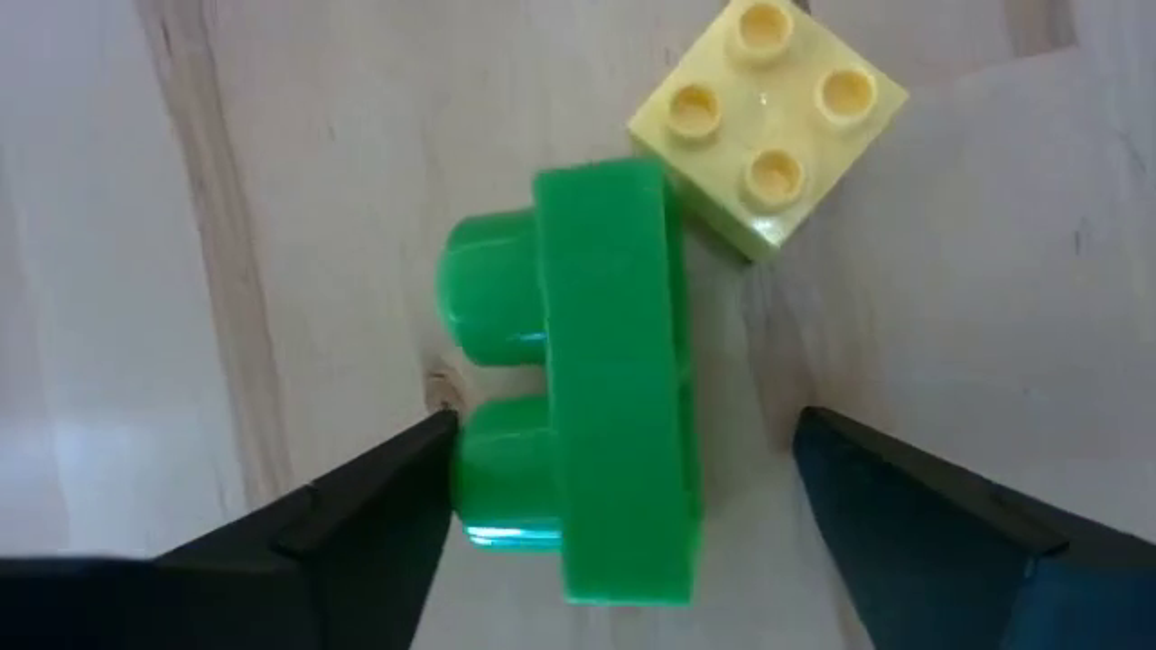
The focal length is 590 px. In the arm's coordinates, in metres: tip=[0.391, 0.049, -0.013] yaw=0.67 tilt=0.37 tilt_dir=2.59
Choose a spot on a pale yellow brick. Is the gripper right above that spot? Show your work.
Pale yellow brick: pixel (768, 112)
Spot straight below the gripper: (636, 432)
Offset right in the picture ~ 0.020 m
Offset up in the picture ~ 0.051 m
Picture right, in the arm's axes = (cos(yaw), sin(yaw)) = (cos(0.67), sin(0.67)) = (0.784, 0.621)
Picture up, in the arm's axes = (-sin(yaw), cos(yaw)) = (-0.621, 0.784)
Move = offset right * picture right + offset up * picture up = 0.020 * (0.784, 0.621) + 0.051 * (-0.621, 0.784) = (-0.016, 0.052) m
Goal = tip + move = (0.391, 0.049) + (-0.016, 0.052) = (0.375, 0.101) m
Distance to move = sqrt((-0.016)**2 + 0.052**2) = 0.054 m
Lined up (within 0.02 m)? 0.054 >= 0.02, so no
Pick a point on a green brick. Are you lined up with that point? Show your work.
Green brick: pixel (587, 454)
Spot straight below the gripper: (636, 432)
Offset right in the picture ~ -0.005 m
Offset up in the picture ~ 0.003 m
Picture right, in the arm's axes = (cos(yaw), sin(yaw)) = (cos(0.67), sin(0.67)) = (0.784, 0.621)
Picture up, in the arm's axes = (-sin(yaw), cos(yaw)) = (-0.621, 0.784)
Move = offset right * picture right + offset up * picture up = -0.005 * (0.784, 0.621) + 0.003 * (-0.621, 0.784) = (-0.006, -0.001) m
Goal = tip + move = (0.391, 0.049) + (-0.006, -0.001) = (0.385, 0.048) m
Distance to move = sqrt((-0.006)**2 + (-0.001)**2) = 0.006 m
Lined up (within 0.02 m)? 0.006 < 0.02, so yes
